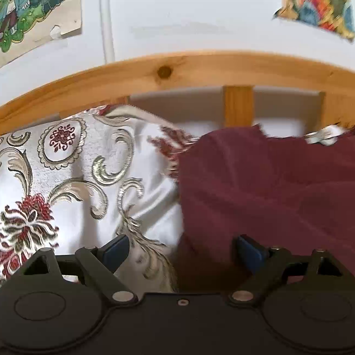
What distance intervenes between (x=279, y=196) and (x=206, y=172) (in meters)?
0.080

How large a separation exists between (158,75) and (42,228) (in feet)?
0.793

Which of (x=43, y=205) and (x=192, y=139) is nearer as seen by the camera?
(x=43, y=205)

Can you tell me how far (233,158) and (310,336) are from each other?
0.689ft

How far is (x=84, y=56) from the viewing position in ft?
0.964

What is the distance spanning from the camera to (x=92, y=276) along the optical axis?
0.068 meters

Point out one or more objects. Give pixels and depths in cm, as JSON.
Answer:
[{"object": "maroon garment", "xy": [290, 186], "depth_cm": 18.7}]

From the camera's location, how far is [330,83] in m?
0.256

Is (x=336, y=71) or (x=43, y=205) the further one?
(x=336, y=71)

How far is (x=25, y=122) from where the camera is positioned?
27.1 centimetres

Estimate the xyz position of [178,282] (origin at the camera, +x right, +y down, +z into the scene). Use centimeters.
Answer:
(0.1, 8.5, 15.2)

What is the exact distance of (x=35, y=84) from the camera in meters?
0.301

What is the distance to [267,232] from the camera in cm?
15.7

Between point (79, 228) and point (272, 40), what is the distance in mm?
418

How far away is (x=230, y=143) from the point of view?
0.252m

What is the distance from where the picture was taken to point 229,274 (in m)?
0.134

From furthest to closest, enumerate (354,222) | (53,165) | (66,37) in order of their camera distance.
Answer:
(66,37) > (53,165) > (354,222)

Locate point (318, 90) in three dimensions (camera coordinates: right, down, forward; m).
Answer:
(0.238, -0.153, 0.266)
